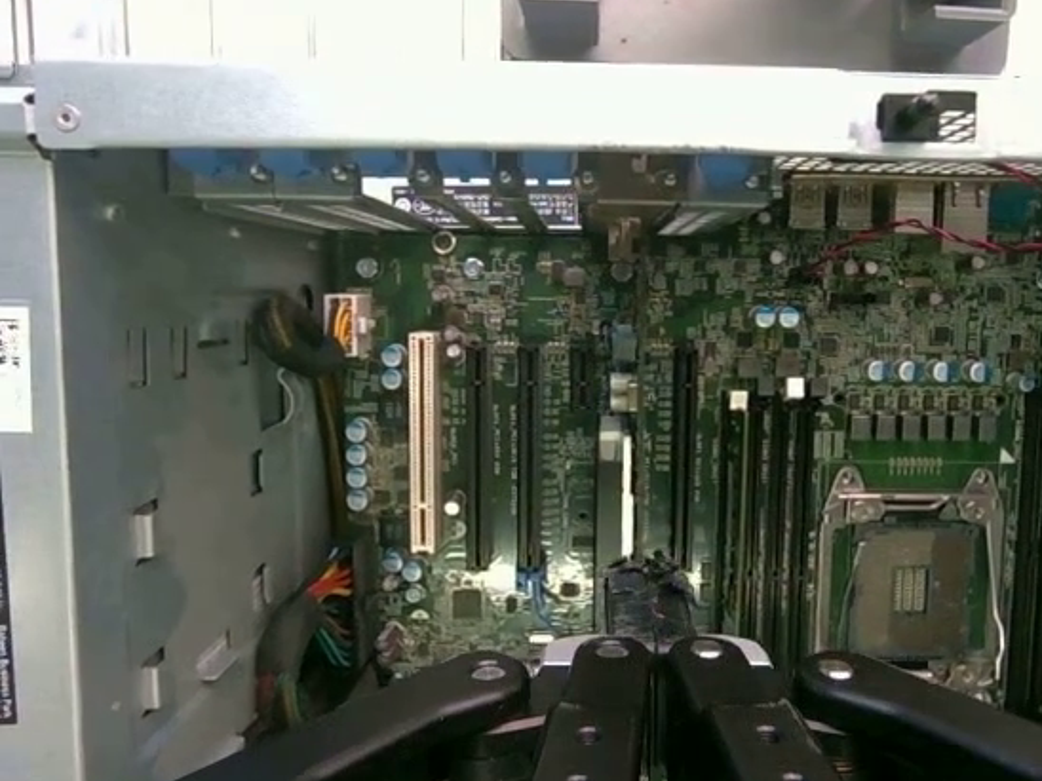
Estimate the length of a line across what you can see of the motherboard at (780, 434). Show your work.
Actual size ≈ 27.5 cm
Edge pixels: (345, 422), (1027, 441)
Size in pixels = √((1027 - 345)² + (441 - 422)²) = 682 px
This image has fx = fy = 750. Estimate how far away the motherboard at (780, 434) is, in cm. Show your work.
Depth = focal length × actual size / size in pixels = 750 × 27.5 / 682 = 30.2 cm
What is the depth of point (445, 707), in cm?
9.0
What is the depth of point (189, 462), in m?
0.200
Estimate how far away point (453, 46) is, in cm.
30.8
